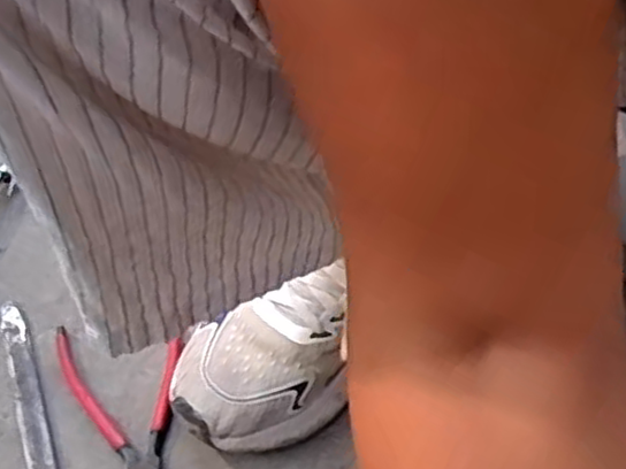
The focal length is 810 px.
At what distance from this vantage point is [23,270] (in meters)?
0.570

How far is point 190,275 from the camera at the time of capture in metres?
0.357

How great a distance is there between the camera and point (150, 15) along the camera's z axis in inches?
8.49

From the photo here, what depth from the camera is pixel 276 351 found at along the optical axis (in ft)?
1.584

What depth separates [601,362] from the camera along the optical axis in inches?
9.54

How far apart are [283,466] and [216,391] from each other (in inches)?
2.67

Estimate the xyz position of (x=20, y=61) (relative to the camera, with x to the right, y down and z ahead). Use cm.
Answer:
(-8.7, -5.1, 23.7)

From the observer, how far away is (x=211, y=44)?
23.4 cm

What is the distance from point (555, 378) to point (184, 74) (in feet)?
0.445

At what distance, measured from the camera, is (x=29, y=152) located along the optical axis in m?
0.268

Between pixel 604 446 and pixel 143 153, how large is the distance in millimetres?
173

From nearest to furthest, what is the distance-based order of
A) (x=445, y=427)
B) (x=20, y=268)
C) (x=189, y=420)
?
1. (x=445, y=427)
2. (x=189, y=420)
3. (x=20, y=268)

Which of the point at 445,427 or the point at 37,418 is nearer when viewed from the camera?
the point at 445,427

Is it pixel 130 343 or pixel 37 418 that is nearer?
pixel 130 343

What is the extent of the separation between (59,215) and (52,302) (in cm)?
27.7

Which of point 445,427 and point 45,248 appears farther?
point 45,248

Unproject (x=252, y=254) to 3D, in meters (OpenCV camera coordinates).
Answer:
(-0.028, 0.009, 0.374)

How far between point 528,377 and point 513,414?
12 millimetres

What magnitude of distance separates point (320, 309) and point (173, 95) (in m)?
0.255

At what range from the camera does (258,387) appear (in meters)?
0.476

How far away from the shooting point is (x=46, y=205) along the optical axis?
0.286 metres

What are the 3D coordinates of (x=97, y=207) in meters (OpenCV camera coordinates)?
(-0.082, -0.010, 0.302)

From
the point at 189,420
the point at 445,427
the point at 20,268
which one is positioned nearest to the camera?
the point at 445,427
